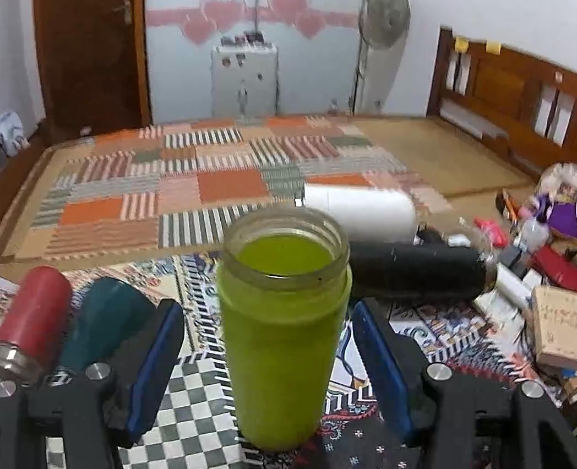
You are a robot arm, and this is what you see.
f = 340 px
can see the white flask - YES
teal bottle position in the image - <109, 316>
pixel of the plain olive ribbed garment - can't see any plain olive ribbed garment
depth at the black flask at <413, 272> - 12.5 in
